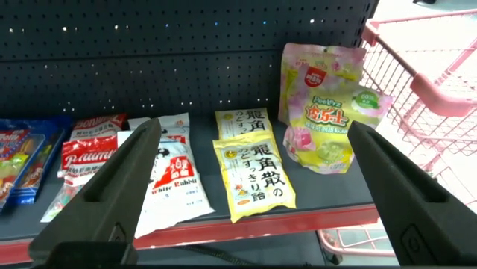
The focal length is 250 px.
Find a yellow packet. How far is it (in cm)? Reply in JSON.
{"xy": [258, 189], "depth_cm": 45.6}
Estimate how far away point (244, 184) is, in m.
0.464
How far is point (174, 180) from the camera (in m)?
0.436
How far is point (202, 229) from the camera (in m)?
0.439
